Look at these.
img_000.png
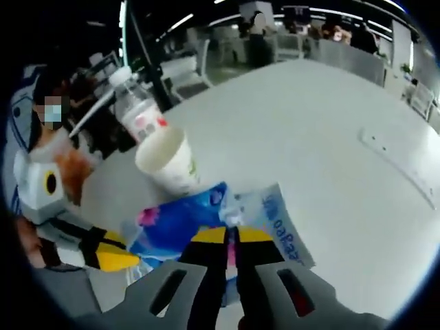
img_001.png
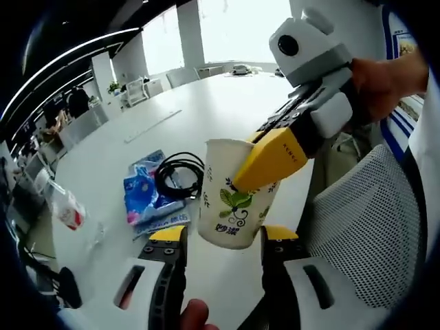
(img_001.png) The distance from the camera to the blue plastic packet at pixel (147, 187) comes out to 25.1 centimetres.
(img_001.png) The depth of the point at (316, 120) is 7.1 centimetres.
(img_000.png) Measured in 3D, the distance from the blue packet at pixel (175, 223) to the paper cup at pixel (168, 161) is 7.1 centimetres.
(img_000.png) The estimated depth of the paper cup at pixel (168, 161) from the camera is 13.3 centimetres.
